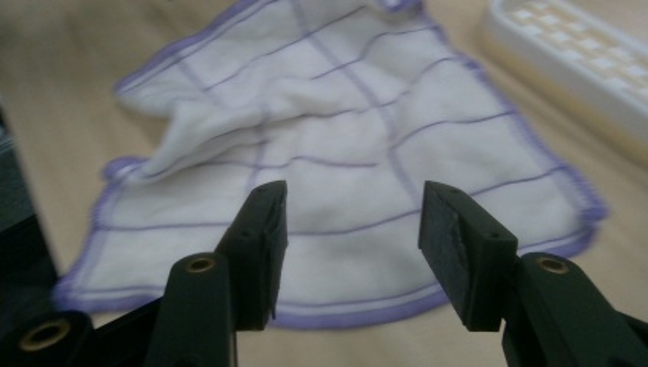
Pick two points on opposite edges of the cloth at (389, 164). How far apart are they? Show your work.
True size ~ 26.3 cm
Endpoints: (109, 164), (566, 164)
Size in pixels = 566 - 109 = 457 px
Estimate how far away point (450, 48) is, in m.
0.230
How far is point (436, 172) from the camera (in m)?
0.183
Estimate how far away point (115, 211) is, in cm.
18.3
